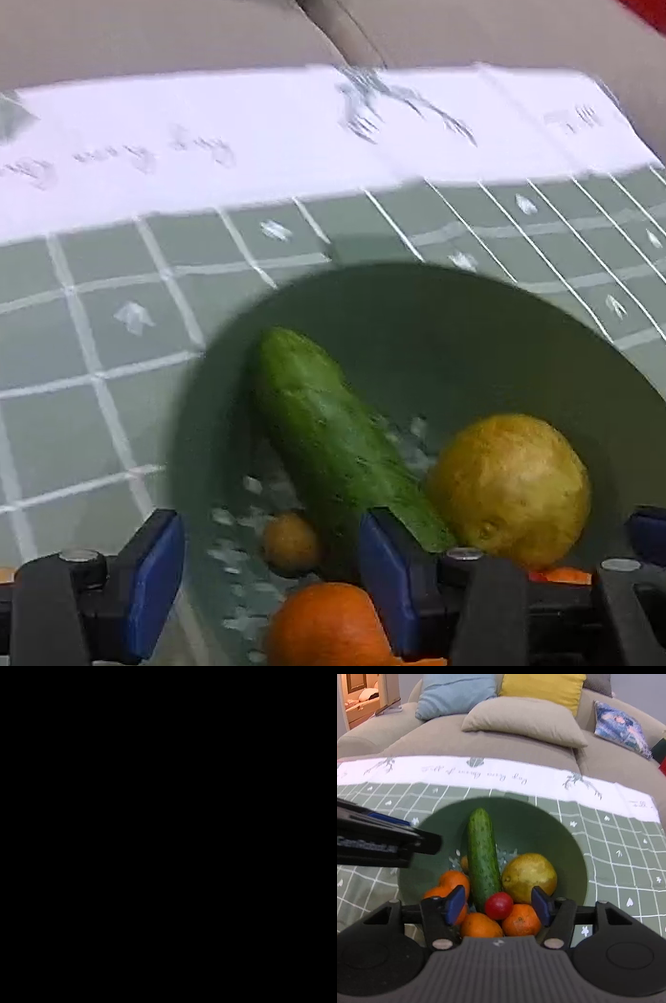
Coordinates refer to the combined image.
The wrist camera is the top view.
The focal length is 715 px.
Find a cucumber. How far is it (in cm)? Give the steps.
Pixel: (345, 450)
Opposite edges: (288, 477), (386, 423)
Apparent size = √((386 − 288)² + (477 − 423)²) = 112 px
Actual size ≈ 3.8 cm
Distance = focal length × actual size ÷ apparent size = 715 × 3.8 ÷ 112 = 24.3 cm
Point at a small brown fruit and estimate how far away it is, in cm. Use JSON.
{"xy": [291, 541], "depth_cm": 25.0}
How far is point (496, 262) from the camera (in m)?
0.400
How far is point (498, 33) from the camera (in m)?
0.651
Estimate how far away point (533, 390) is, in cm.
27.4
